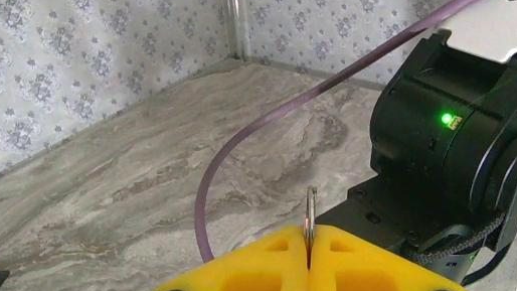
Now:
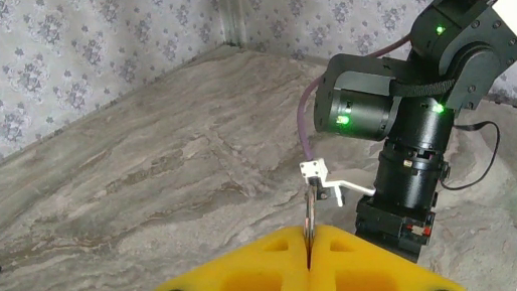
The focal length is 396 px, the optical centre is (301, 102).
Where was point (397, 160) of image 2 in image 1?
moved
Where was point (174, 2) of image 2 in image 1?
[181, 15]
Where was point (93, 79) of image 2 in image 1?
[101, 89]
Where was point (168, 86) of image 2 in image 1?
[174, 97]
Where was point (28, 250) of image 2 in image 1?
[36, 255]
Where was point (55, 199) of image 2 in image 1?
[63, 206]
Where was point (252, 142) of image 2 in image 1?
[256, 153]
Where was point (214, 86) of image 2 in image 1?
[219, 97]
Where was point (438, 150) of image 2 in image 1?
moved
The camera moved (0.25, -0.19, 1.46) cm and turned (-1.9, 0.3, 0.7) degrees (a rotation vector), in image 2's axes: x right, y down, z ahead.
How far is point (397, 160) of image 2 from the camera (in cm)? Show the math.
In image 1: it moved, so can't triangulate
Depth ≈ 34.9 cm
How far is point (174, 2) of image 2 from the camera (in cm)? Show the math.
In image 1: (181, 15)
Lens distortion: small
Without the rotation = (181, 15) rotated by (1.9, -0.3, -0.7) degrees = (177, 2)
Shift in x = 177 - 174 = 3 px, too small to triangulate
Depth ≈ 87.2 cm
